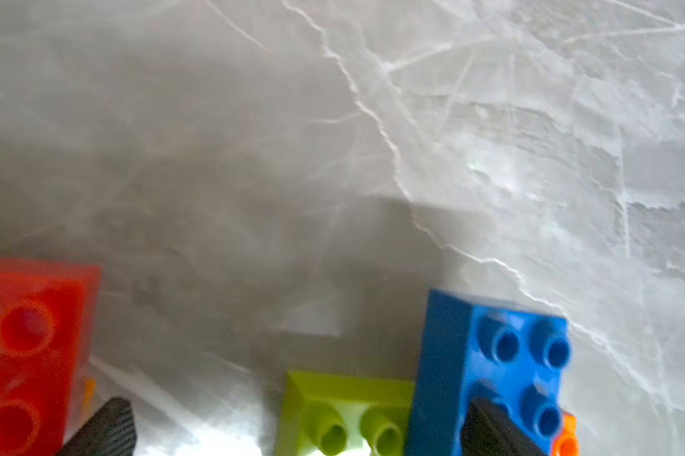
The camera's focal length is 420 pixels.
**Suppose two grippers wait at opposite side edges of the image. Which one, right or left, has the shorter reach to the blue brick at (495,351)?**
Right

**If the blue brick at (495,351) is towed to the left on screen, is it being pulled toward the lime square brick at (343,418)?**
Yes

